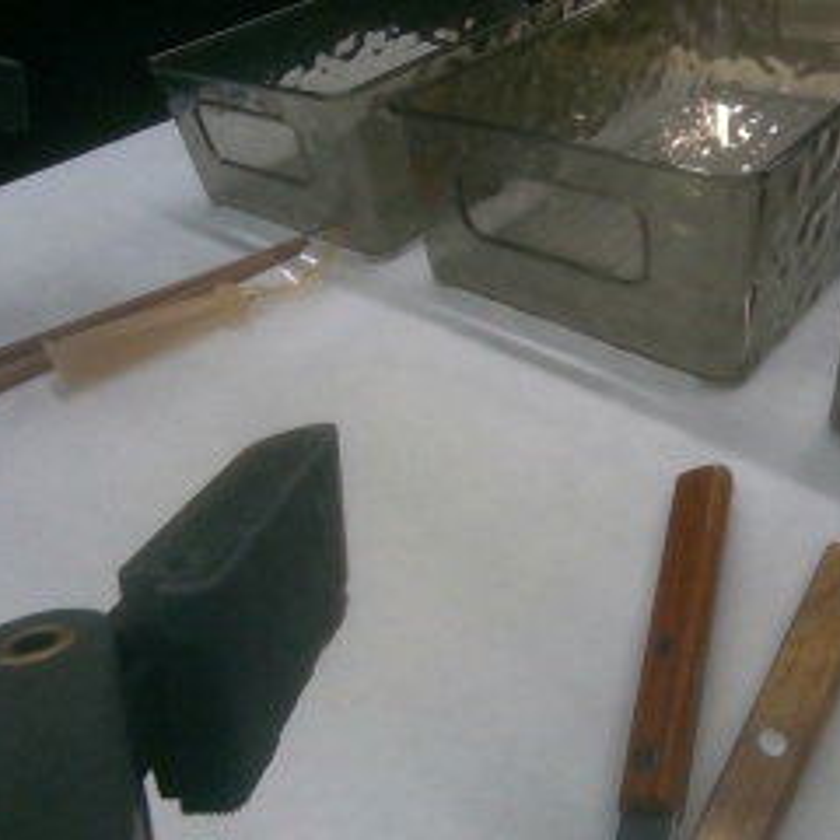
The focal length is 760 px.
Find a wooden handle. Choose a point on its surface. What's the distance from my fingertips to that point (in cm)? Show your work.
Where the fingertips would meet: at (591, 464), depth ≈ 11.2 cm
Wooden handle: at (663, 729), depth ≈ 16.2 cm
Forward = object depth - fingertip depth = 16.2 - 11.2 = 5.0 cm
Right of the fingertips ≈ 1.9 cm
Down from the fingertips ≈ 5.9 cm
Distance = sqrt(forward^2 + right^2 + down^2) = sqrt(5.0^2 + 1.9^2 + 5.9^2) = 8.0 cm
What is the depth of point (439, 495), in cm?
23.9
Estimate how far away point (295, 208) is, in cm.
37.1
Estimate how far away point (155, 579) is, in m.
0.06
